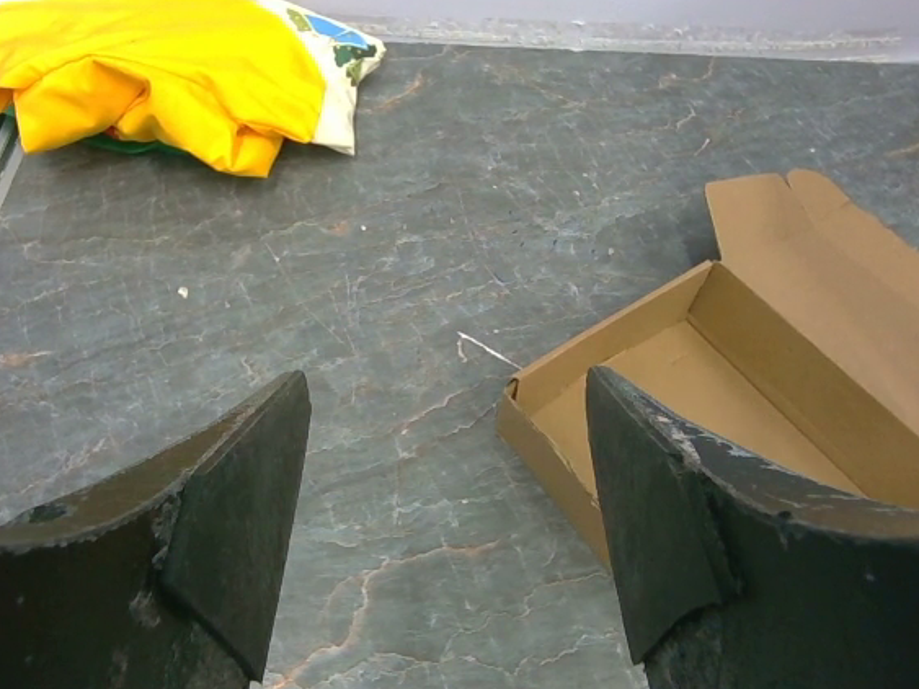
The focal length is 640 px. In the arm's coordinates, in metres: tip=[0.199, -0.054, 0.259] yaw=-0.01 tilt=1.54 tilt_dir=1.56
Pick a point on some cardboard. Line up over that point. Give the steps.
Cardboard: pixel (810, 346)
Spot straight below the gripper: (389, 615)
Gap right in the picture: about 0.264 m
Gap up in the picture: about 0.151 m
Picture right, in the arm's axes = (cos(yaw), sin(yaw)) = (cos(-0.01), sin(-0.01)) = (1.000, -0.010)
Picture up, in the arm's axes = (-sin(yaw), cos(yaw)) = (0.010, 1.000)
Move = gap right * picture right + gap up * picture up = 0.264 * (1.000, -0.010) + 0.151 * (0.010, 1.000) = (0.266, 0.148) m
Target = tip + move = (0.199, -0.054) + (0.266, 0.148) = (0.465, 0.094) m
Length of the move = sqrt(0.266^2 + 0.148^2) = 0.304 m
Already lined up (within 0.02 m)? 0.304 >= 0.02, so no
